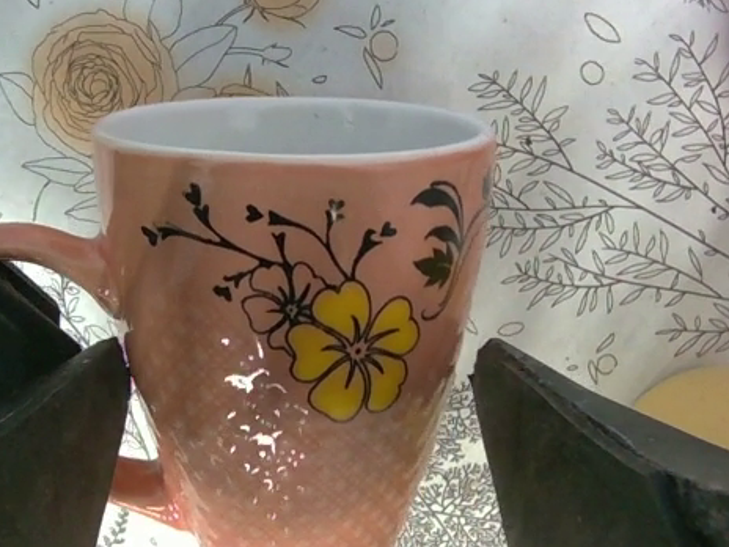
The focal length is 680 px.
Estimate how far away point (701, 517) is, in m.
0.062
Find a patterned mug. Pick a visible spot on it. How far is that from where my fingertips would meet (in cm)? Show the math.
Where the fingertips would meet: at (298, 352), depth ≈ 14.9 cm
Patterned mug: at (278, 264), depth ≈ 10.5 cm
Forward = object depth − fingertip depth = 10.5 − 14.9 = -4.4 cm
Right of the fingertips ≈ -0.3 cm
Down from the fingertips ≈ -1.9 cm
Straight-line distance = √(forward² + right² + down²) = √((-4.4)² + (-0.3)² + (-1.9)²) = 4.8 cm
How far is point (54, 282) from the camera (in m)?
0.197
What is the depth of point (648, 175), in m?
0.184
